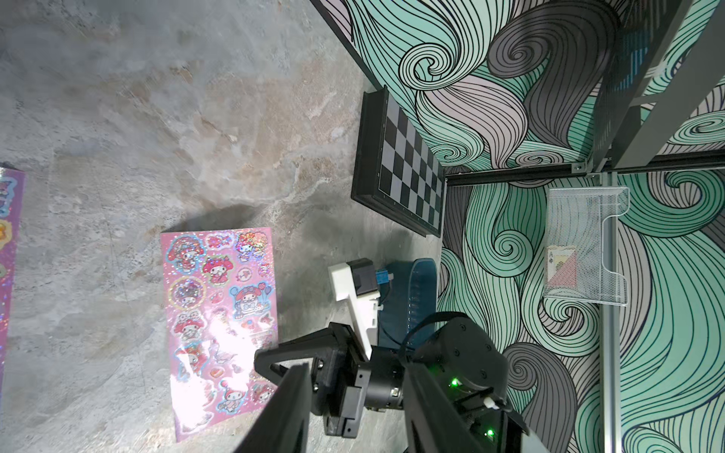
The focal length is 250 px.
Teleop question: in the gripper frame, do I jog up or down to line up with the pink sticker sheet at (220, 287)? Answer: For pointing at the pink sticker sheet at (220, 287), the required vertical shift in gripper coordinates is down.
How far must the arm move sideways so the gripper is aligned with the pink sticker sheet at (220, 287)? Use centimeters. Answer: For the pink sticker sheet at (220, 287): 12.0 centimeters to the left.
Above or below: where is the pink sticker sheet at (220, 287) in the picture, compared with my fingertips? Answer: The pink sticker sheet at (220, 287) appears above the fingertips in the picture.
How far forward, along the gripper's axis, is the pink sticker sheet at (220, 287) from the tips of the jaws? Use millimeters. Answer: 115 millimeters or so.
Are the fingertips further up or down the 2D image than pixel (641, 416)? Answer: In the 2D image, the fingertips appear further up.
